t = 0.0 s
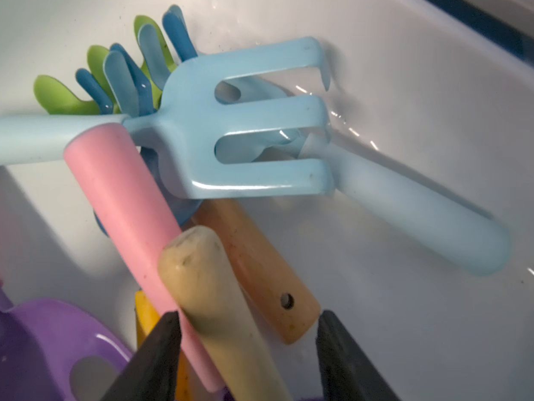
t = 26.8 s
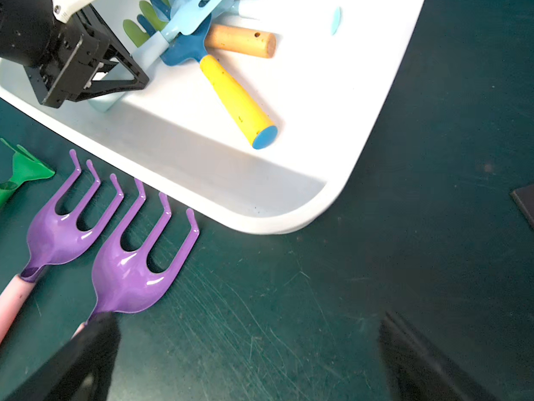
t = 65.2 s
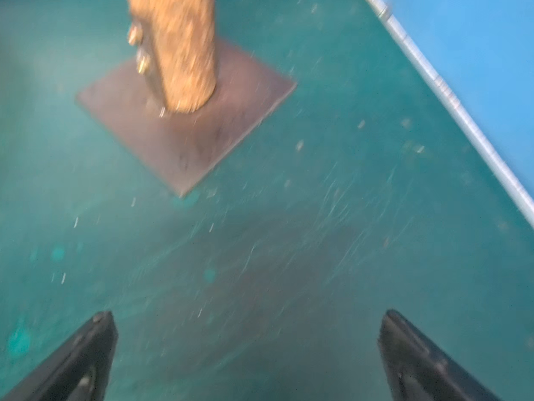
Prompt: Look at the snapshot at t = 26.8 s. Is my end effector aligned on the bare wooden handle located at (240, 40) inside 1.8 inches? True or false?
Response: False

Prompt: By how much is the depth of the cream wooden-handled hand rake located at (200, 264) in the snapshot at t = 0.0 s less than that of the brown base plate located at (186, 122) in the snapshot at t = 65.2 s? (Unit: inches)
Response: 7 inches

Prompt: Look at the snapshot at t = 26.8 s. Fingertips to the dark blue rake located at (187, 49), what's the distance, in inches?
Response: About 11 inches

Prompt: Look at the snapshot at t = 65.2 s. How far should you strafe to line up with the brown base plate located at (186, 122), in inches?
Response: Left by 2 inches

